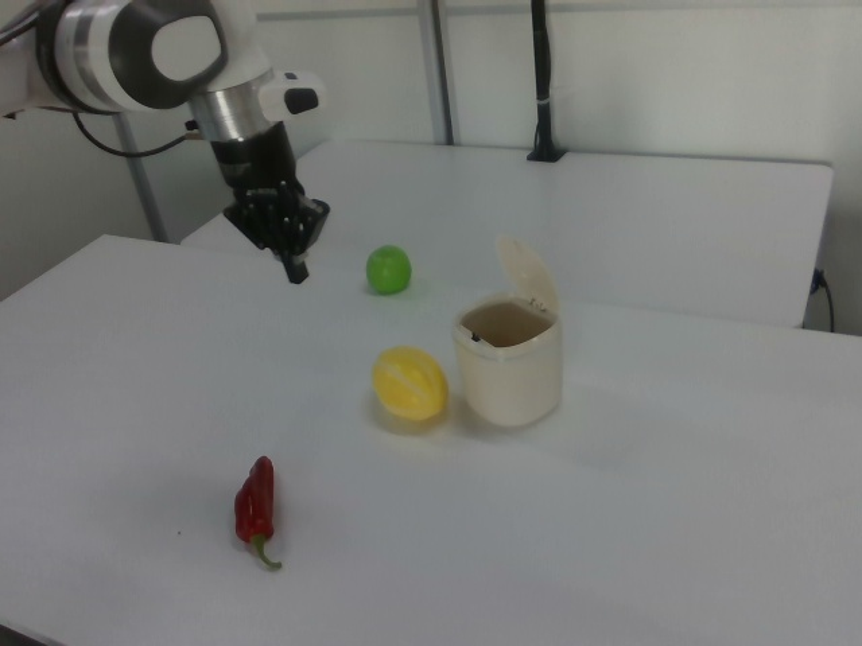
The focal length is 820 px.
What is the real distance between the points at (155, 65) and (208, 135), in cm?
12.6
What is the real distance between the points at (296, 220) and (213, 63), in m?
0.209
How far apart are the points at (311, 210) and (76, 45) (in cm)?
25.9
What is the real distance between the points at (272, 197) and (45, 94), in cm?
22.4
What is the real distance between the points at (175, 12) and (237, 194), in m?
0.225
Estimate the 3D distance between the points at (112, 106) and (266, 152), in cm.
14.8
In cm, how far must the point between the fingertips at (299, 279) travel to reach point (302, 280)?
0.7
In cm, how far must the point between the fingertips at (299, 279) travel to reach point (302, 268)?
2.2
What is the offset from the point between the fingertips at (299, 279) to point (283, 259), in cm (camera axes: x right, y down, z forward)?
-1.3, -2.0, -2.5
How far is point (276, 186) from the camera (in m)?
0.822
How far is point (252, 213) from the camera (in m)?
0.849
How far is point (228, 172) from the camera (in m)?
0.806
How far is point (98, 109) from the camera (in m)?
0.715
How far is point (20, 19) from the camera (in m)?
0.711
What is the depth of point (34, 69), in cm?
69.8
